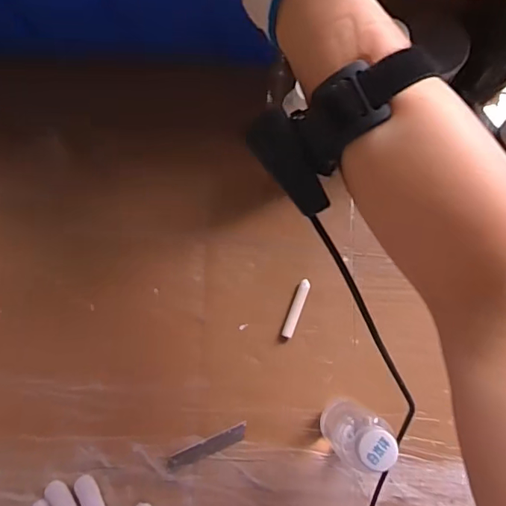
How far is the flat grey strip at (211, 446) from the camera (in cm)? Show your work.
Edges: (166, 466), (245, 430)
True size ~ 9.9 cm
Apparent size = sqrt((245 - 166)**2 + (466 - 430)**2) = 87 px
Focal length ~ 480 px
Depth = focal length * true size / apparent size = 480 * 9.9 / 87 = 54.6 cm
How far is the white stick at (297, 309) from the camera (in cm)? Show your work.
Edges: (307, 278), (284, 339)
True size ~ 7.7 cm
Apparent size = sqrt((307 - 284)**2 + (339 - 278)**2) = 65 px
Depth = focal length * true size / apparent size = 480 * 7.7 / 65 = 56.9 cm
